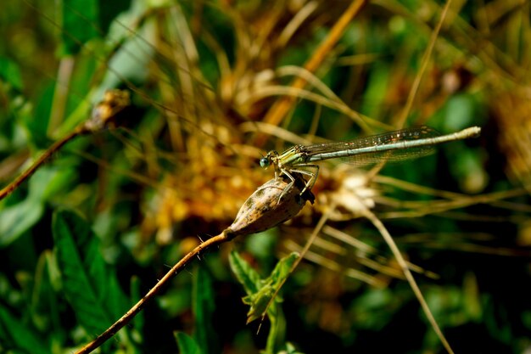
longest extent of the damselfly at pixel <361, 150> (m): 0.042
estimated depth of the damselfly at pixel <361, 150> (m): 0.168
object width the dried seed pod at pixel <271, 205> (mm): 6
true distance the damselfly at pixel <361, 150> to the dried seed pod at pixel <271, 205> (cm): 4.3
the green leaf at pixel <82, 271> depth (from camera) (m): 0.150
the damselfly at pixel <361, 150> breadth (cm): 0.5
